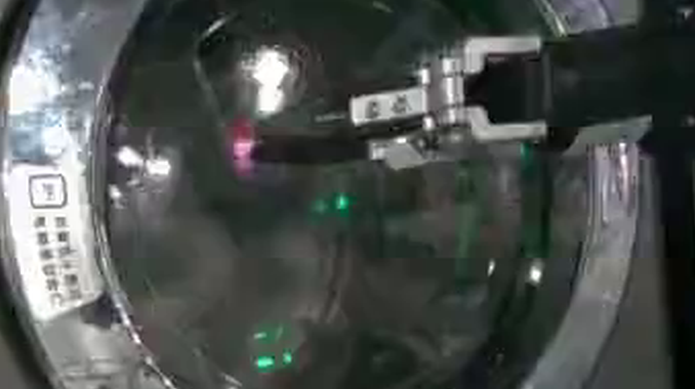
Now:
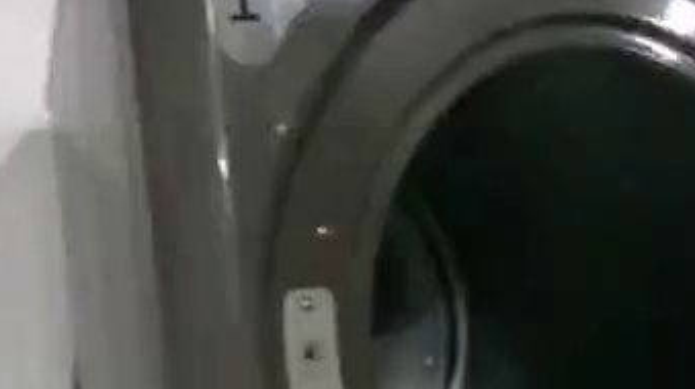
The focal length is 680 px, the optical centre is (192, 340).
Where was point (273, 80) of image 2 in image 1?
out of view
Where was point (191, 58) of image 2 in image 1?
out of view
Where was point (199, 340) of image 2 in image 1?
out of view
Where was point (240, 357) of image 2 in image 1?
out of view
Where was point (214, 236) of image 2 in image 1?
out of view
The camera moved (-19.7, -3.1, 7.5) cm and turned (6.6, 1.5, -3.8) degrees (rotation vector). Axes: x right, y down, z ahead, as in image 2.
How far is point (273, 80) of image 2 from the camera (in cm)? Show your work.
In image 1: out of view, so can't triangulate
Depth by eye ≈ 39.2 cm
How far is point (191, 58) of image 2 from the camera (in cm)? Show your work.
In image 1: out of view, so can't triangulate
Depth by eye ≈ 38.9 cm
